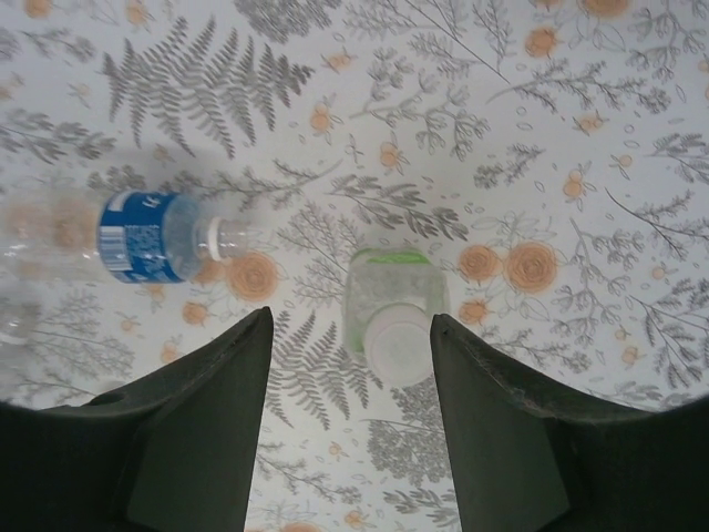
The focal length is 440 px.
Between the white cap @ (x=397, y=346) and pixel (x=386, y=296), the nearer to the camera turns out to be the white cap @ (x=397, y=346).
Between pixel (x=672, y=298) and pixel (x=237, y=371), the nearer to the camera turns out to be pixel (x=237, y=371).
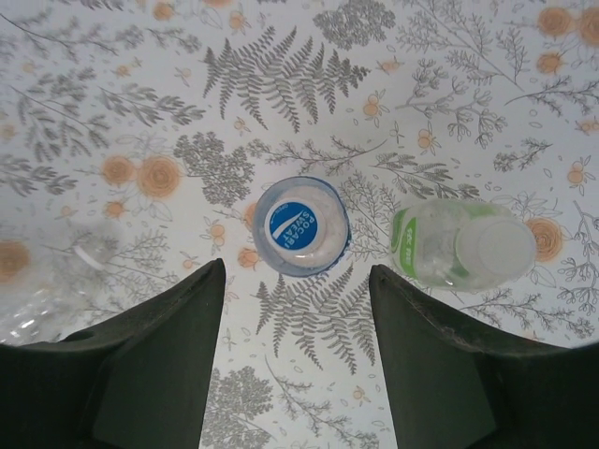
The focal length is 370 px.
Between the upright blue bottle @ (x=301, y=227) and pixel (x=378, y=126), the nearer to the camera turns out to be the upright blue bottle @ (x=301, y=227).
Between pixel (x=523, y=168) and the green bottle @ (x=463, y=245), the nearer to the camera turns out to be the green bottle @ (x=463, y=245).
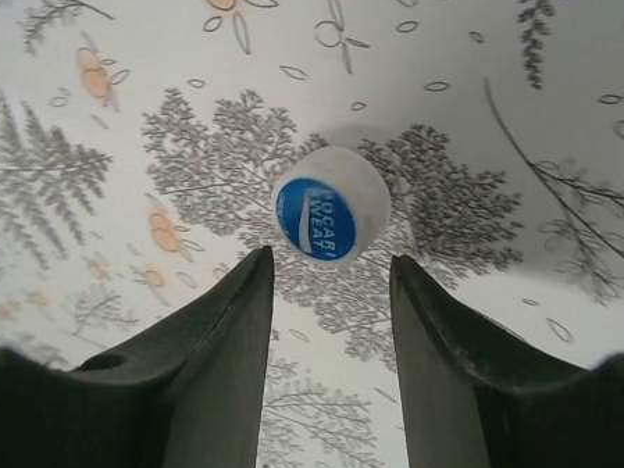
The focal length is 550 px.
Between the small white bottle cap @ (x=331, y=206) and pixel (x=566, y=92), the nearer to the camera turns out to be pixel (x=566, y=92).
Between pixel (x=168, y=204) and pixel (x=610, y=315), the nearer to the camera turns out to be pixel (x=610, y=315).
